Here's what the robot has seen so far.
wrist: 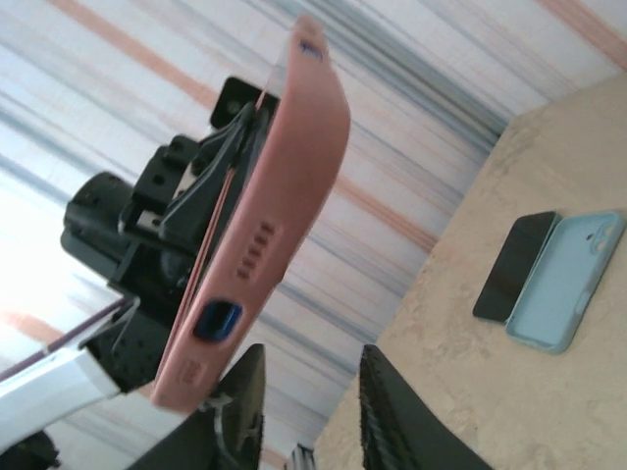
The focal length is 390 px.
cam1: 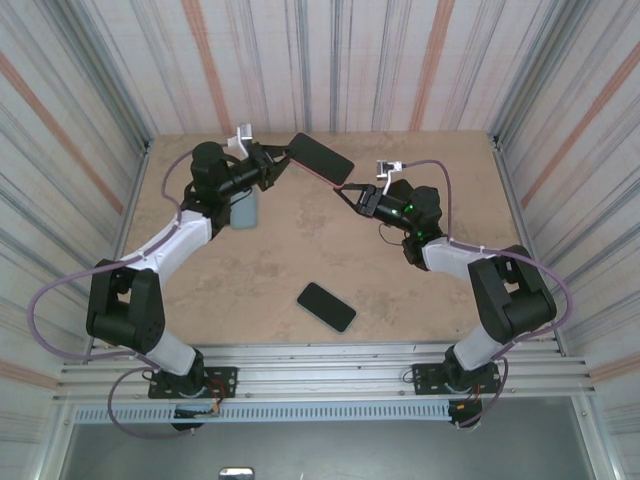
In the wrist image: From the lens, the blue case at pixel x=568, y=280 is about thirty-eight centimetres away.
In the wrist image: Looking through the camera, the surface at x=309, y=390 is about seventy-six centimetres away.
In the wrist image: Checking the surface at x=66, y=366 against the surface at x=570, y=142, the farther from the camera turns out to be the surface at x=570, y=142.
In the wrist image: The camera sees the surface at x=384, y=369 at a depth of eight centimetres.
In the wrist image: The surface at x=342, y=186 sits seventy-five centimetres from the camera.
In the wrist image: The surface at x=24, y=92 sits sixty-seven centimetres from the camera.
